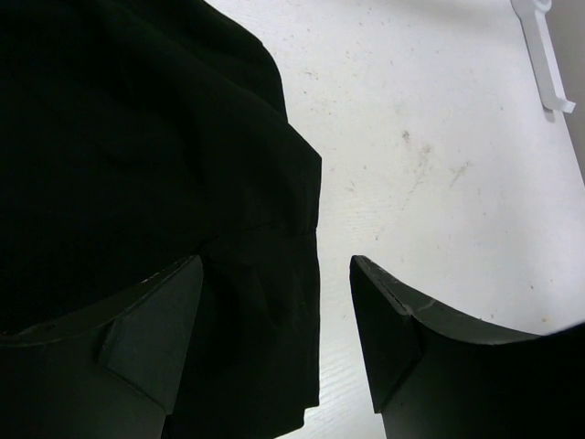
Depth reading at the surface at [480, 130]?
425 mm.
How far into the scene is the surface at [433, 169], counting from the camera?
367 mm.
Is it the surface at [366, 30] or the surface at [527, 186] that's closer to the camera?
The surface at [366, 30].
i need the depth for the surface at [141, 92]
167 mm.
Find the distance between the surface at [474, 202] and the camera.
391 mm.
